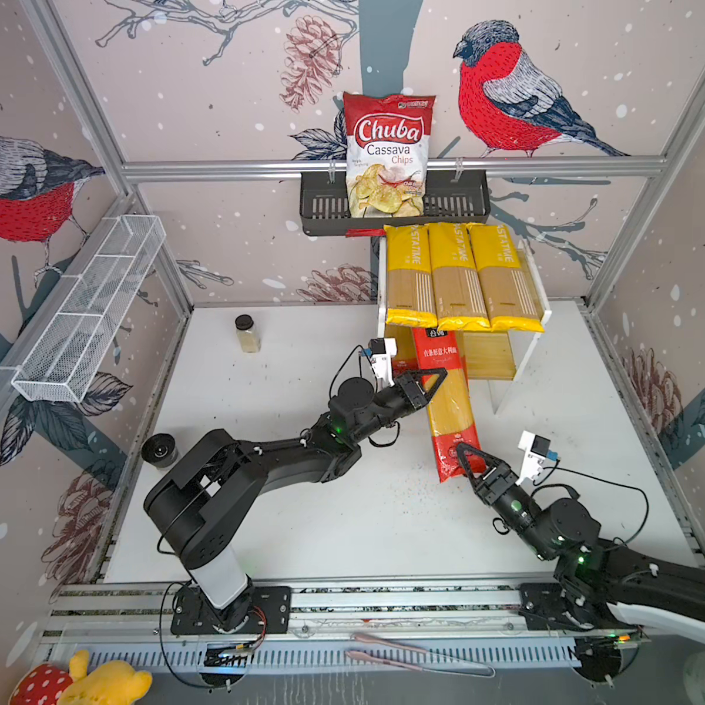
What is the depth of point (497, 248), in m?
0.848
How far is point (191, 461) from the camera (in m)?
0.493
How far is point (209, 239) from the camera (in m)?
1.118
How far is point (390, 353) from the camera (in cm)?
75.9
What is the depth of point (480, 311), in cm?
72.8
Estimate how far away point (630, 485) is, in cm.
62.6
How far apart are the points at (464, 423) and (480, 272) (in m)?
0.281
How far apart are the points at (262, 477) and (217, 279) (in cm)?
85.9
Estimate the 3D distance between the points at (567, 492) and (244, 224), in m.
0.924
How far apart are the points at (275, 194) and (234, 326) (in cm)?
33.4
